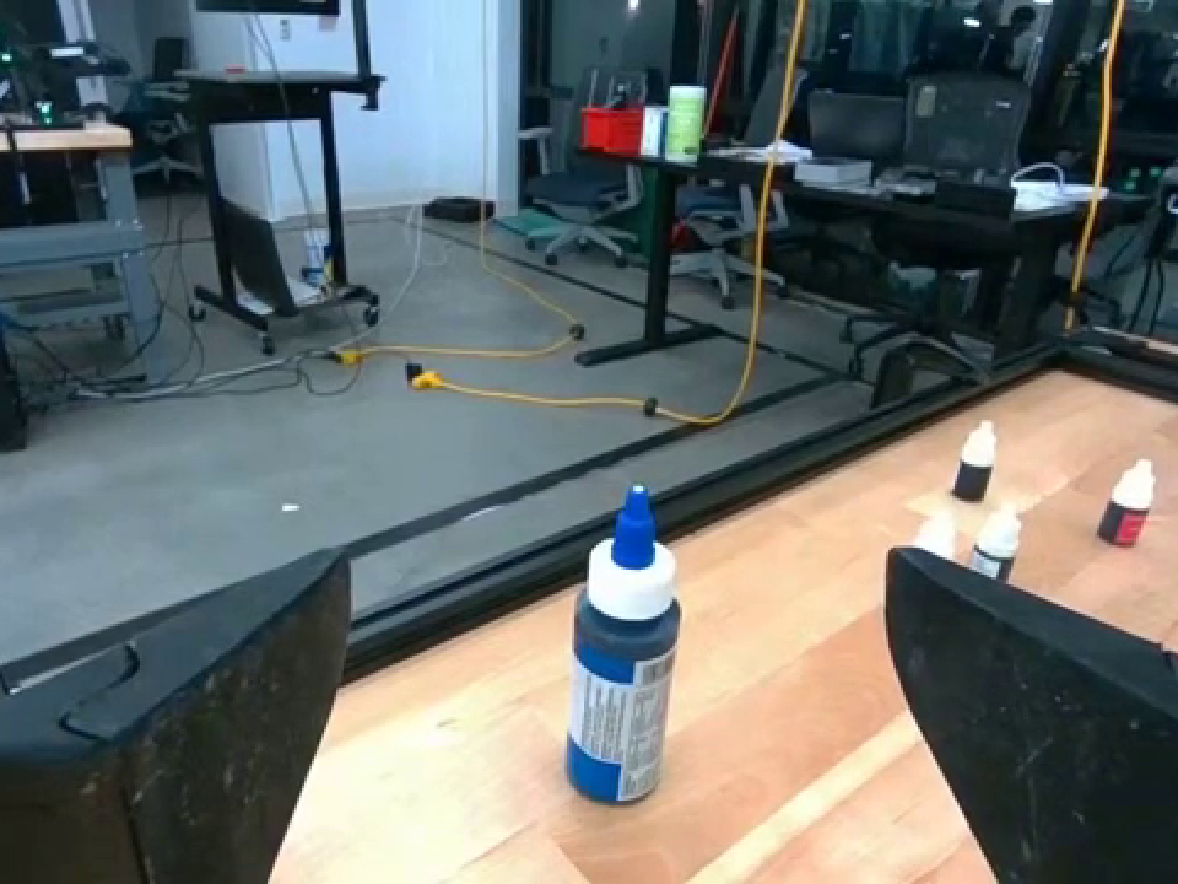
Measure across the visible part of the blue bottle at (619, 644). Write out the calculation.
True size ≈ 3.3 cm
Edge pixels: (574, 640), (676, 651)
Size in pixels = √((676 − 574)² + (651 − 640)²) = 103 px
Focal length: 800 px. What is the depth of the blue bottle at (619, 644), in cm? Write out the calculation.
Distance from the camera = focal length × true size / size in pixels = 800 × 3.3 / 103 = 25.6 cm
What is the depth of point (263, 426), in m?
2.388
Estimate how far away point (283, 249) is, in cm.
304.0
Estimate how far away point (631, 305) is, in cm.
356.5
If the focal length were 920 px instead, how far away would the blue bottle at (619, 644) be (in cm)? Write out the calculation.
Distance from the camera = focal length × true size / size in pixels = 920 × 3.3 / 103 = 29.5 cm
